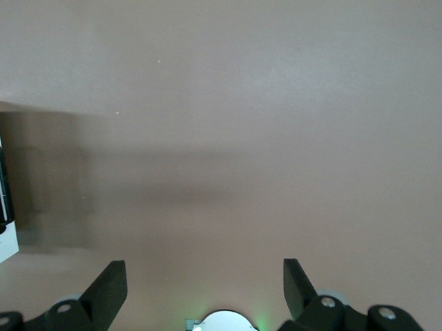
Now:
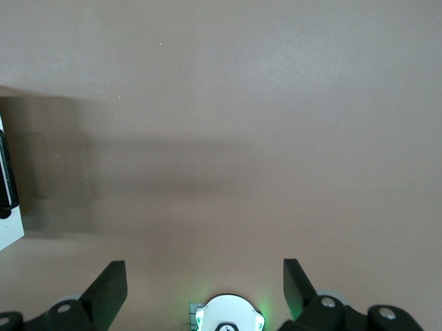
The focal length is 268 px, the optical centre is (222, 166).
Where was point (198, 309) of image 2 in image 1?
[195, 326]
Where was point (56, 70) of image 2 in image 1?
[55, 86]
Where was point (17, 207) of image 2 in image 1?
[12, 223]
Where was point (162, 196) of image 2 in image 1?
[159, 210]
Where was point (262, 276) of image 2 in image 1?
[259, 291]
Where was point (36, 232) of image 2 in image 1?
[31, 247]
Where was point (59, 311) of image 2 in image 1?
on the gripper
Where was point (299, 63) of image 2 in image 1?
[294, 80]
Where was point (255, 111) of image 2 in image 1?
[251, 126]
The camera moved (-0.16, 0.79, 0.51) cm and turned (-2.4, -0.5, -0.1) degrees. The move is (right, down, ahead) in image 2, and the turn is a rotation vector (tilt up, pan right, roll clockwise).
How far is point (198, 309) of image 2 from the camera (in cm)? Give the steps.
Same point in image 1: (195, 326)
Lens distortion: small
With the camera's turn undone = (195, 326) rotated by (2.4, 0.5, 0.1) degrees = (198, 311)
Shift in y = 311 - 309 = 2 px, too small to triangulate
Estimated depth ≈ 74.9 cm
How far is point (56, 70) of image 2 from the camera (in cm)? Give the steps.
Same point in image 1: (55, 86)
Lens distortion: small
With the camera's turn undone = (55, 86) rotated by (2.4, 0.5, 0.1) degrees = (56, 74)
Shift in y = 74 - 70 = 4 px, too small to triangulate
Estimated depth ≈ 61.6 cm
